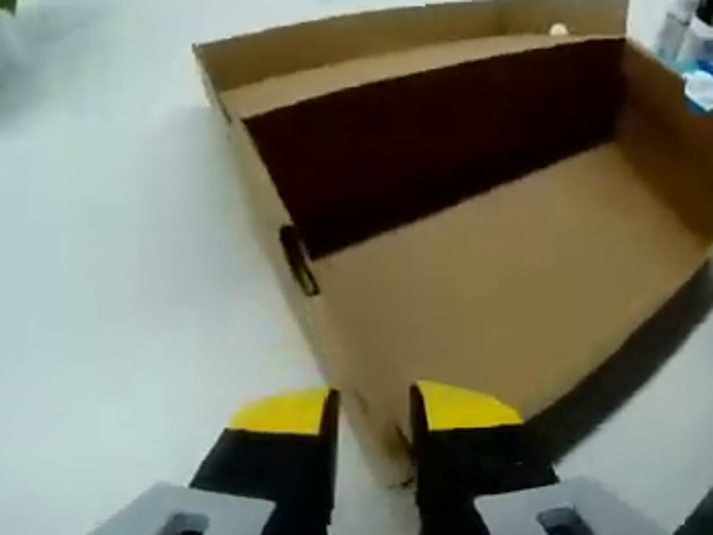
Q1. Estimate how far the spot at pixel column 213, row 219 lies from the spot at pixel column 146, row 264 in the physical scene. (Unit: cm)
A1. 5.1 centimeters.

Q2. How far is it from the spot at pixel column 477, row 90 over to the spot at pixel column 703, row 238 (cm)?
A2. 21.7 centimeters.

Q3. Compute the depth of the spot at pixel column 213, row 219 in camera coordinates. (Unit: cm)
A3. 25.4 centimeters.

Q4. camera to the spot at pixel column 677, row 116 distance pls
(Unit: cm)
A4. 23.3 centimeters.

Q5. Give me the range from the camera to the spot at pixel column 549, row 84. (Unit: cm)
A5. 24.7 centimeters.

